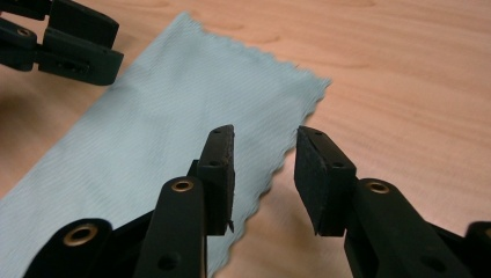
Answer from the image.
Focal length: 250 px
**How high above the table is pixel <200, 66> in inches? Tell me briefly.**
It's 0.0 inches up.

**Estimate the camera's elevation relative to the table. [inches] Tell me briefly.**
The camera is at 4.9 inches.

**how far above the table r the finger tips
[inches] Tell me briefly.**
I'd estimate 1.0 inches.

